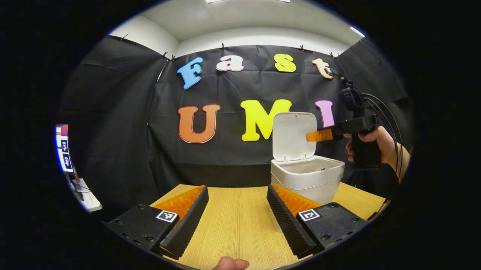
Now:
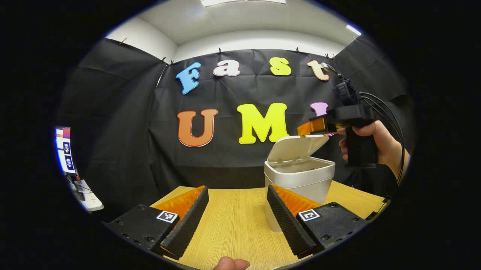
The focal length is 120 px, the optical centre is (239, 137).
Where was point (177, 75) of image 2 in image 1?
[178, 70]
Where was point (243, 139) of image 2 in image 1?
[246, 136]
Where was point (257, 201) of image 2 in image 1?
[260, 200]
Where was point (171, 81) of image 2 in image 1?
[173, 76]
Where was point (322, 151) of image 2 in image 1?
[326, 149]
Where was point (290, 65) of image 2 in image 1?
[294, 62]
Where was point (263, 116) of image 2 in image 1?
[268, 112]
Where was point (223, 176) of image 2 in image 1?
[225, 174]
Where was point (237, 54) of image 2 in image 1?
[241, 50]
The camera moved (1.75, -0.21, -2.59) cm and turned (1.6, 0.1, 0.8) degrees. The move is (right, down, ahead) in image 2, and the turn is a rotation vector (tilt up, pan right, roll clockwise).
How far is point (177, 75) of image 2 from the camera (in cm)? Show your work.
Match in image 1: (178, 70)
Lens distortion: too large to triangulate
Depth ≈ 77.8 cm
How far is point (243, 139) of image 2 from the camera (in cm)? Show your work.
Match in image 1: (246, 136)
Lens distortion: small
Without the rotation = (246, 136) rotated by (-1.6, -0.1, -0.8) degrees = (246, 139)
Parallax in x = 246 − 243 = 3 px, too small to triangulate
Depth ≈ 75.2 cm
